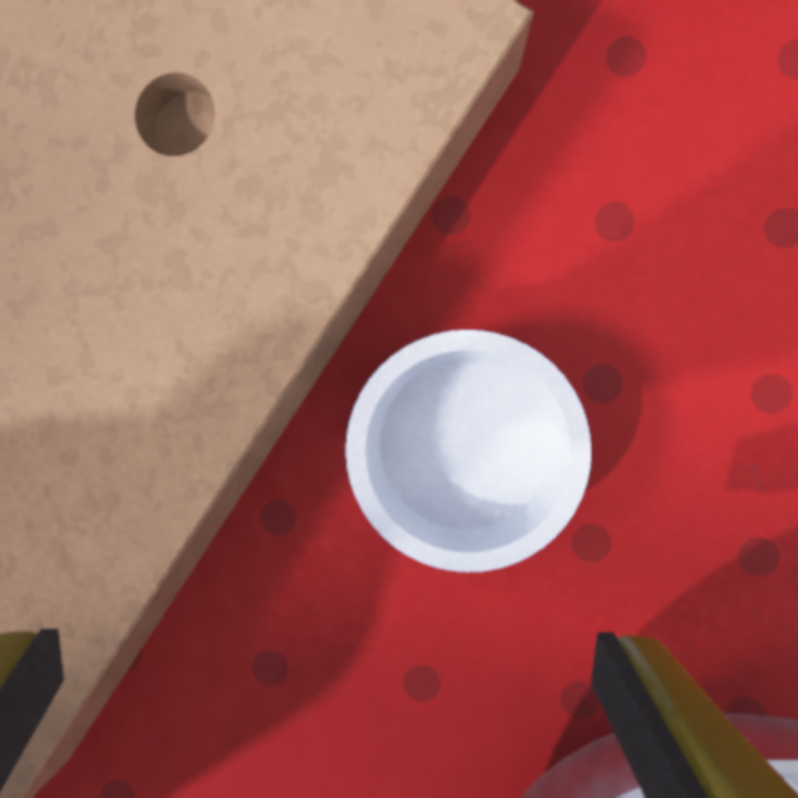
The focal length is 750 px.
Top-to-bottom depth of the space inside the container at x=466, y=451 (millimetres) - 12 mm
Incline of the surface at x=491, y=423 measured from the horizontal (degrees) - 0°
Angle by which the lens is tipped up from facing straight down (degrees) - 4°
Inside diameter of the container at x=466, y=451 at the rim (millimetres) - 32 mm
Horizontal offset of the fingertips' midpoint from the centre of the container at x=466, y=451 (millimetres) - 29 mm
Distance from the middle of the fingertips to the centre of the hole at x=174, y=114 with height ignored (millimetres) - 79 mm
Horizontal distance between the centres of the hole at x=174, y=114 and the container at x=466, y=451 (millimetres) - 68 mm
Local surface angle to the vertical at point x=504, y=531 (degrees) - 8°
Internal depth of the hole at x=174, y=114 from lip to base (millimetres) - 8 mm
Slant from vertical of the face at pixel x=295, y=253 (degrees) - 90°
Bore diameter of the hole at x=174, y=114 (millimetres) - 13 mm
